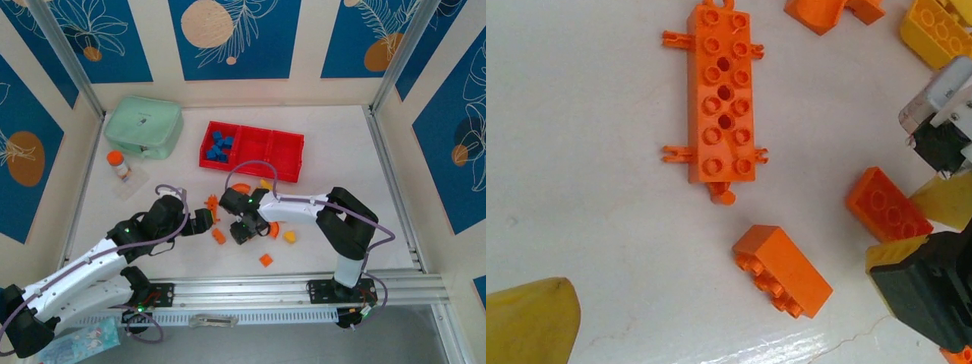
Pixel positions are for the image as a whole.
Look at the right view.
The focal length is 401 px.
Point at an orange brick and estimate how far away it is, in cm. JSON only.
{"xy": [782, 269], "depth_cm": 20.0}
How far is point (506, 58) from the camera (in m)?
0.186
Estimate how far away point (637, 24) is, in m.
0.216
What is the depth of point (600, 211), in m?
0.195
